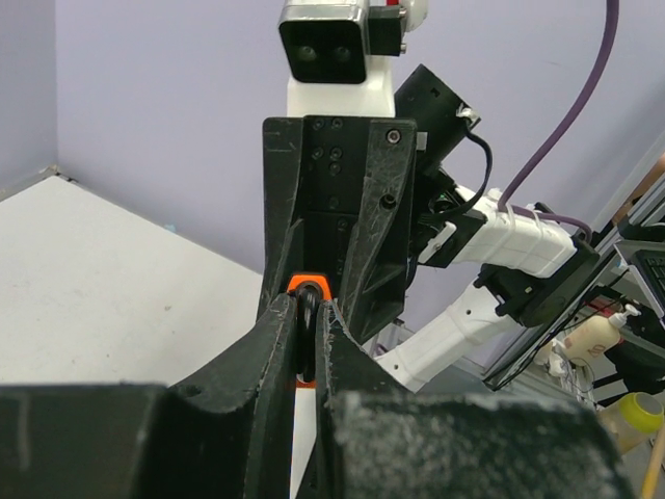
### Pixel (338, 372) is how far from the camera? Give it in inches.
It's about 3.3 in away.

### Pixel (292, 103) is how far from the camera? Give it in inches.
It's about 9.7 in away.

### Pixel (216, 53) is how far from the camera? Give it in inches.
It's about 29.9 in away.

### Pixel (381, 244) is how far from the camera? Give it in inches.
It's about 8.6 in away.

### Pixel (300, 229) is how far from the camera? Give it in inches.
It's about 8.8 in away.

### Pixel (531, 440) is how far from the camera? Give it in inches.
It's about 1.2 in away.

